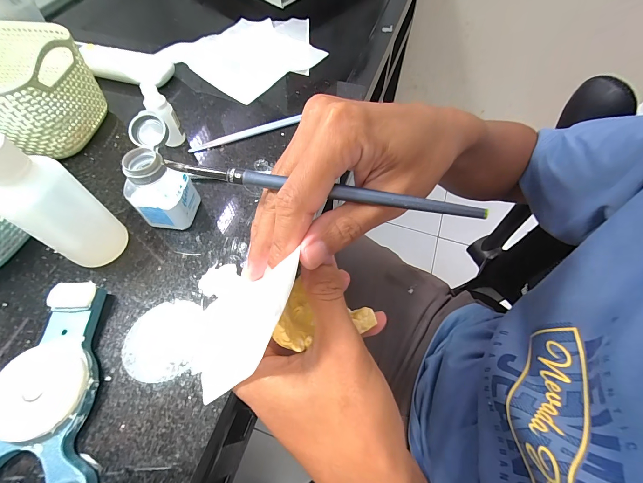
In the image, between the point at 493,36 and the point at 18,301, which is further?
the point at 493,36

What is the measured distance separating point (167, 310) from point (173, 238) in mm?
67

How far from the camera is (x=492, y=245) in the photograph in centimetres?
53.7

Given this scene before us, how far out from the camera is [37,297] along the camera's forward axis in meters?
0.25

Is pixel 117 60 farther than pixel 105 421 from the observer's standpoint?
Yes

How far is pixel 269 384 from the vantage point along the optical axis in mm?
146

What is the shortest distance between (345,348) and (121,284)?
212 millimetres

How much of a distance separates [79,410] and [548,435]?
0.32 meters

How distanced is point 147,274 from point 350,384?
20.6 cm

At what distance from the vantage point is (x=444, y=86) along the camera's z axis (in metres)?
1.12

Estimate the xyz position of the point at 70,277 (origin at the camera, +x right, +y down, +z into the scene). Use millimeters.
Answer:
(-212, 30, 255)

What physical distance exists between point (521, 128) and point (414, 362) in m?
0.33

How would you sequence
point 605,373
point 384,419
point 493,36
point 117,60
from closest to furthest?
point 384,419 → point 605,373 → point 117,60 → point 493,36

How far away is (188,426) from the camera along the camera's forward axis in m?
0.20

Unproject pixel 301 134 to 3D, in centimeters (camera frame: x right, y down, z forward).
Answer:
(-1.1, -5.6, 15.9)

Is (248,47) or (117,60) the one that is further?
(248,47)

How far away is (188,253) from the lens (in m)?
0.27

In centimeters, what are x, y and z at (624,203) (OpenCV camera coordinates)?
(23.0, -2.9, 23.0)

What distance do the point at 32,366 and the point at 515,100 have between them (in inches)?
55.91

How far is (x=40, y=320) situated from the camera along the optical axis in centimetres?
23.6

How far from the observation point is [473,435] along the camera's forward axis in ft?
1.03

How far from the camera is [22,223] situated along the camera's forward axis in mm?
200

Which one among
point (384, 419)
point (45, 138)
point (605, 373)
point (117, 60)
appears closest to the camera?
point (384, 419)
